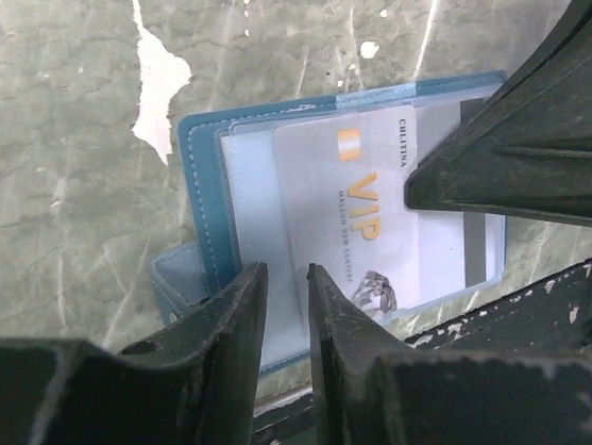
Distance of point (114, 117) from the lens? Looks like 126 mm.
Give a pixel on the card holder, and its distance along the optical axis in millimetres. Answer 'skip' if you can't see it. (203, 211), 143 mm
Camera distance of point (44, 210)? Maybe 123 mm.
